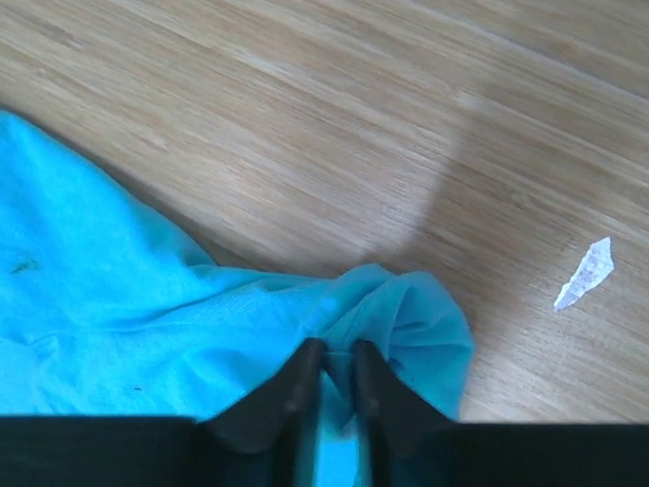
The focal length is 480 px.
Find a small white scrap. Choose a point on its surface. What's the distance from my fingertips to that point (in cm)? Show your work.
Where the fingertips would meet: pixel (335, 350), depth ~ 14.9 cm
Small white scrap: pixel (595, 267), depth ~ 16.1 cm
Ahead = object depth - fingertip depth = 16.1 - 14.9 = 1.2 cm
Right of the fingertips ~ 8.8 cm
Down from the fingertips ~ -2.6 cm
Distance = sqrt(ahead**2 + right**2 + down**2) = sqrt(1.2**2 + 8.8**2 + (-2.6)**2) = 9.3 cm
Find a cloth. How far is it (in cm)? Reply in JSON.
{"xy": [92, 310], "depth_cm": 21.5}
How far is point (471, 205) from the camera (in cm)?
16.7
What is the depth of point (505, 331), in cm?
17.6
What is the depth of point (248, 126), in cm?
18.3
